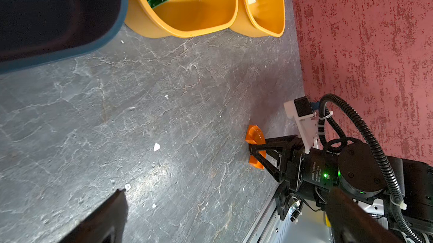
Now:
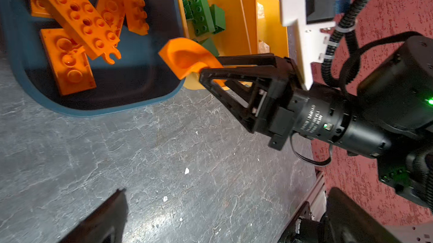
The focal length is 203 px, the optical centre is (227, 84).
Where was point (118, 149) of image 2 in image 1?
[32, 135]
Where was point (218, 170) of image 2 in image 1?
[200, 139]
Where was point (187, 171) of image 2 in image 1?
[157, 146]
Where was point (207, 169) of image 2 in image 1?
[185, 140]
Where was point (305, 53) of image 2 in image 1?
moved
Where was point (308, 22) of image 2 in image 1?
moved
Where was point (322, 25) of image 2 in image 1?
moved
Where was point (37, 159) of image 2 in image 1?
out of view
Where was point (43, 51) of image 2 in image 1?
out of view
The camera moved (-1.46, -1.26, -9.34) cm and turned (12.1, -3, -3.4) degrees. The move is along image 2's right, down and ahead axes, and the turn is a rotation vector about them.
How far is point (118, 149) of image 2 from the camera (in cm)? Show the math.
Match in image 1: (32, 135)
Lens distortion: small
With the camera's turn undone = (32, 135) rotated by (-12.1, 3, 3.4) degrees = (35, 168)
Disparity in x = 35 - 118 = -83 px
Pixels from centre = 35 - 227 = -192 px
Depth = (focal length · move right - pixels from centre · move ahead) / disparity = (203 · (-1.46) - (-192) · (-9.34)) / (-83) = (-296.38 - 1793.28) / (-83) = -2089.66 / (-83) = 25.2 cm
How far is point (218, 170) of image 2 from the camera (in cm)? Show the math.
Match in image 1: (200, 139)
Lens distortion: small, but non-square pixels can throw off triangulation
Depth ≈ 37.9 cm
